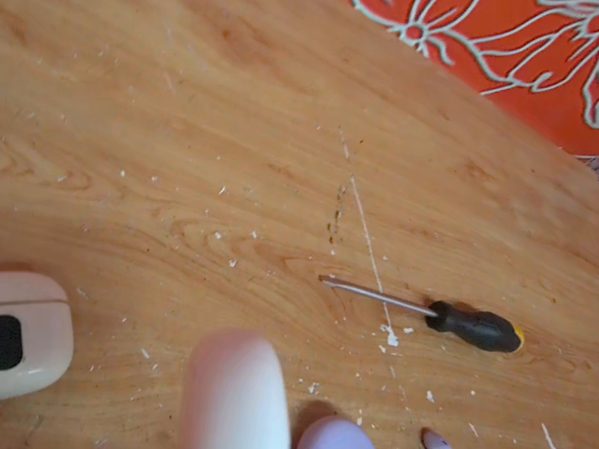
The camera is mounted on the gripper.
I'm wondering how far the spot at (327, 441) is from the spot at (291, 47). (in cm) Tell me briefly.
About 31cm apart.
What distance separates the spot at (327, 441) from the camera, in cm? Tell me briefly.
Its depth is about 22cm.
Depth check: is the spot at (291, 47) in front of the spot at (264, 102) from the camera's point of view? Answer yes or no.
no
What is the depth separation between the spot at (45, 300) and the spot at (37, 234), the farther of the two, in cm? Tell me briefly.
Estimated 3cm.
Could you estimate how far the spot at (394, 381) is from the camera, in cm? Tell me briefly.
Approximately 30cm.
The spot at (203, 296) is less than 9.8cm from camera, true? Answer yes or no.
no
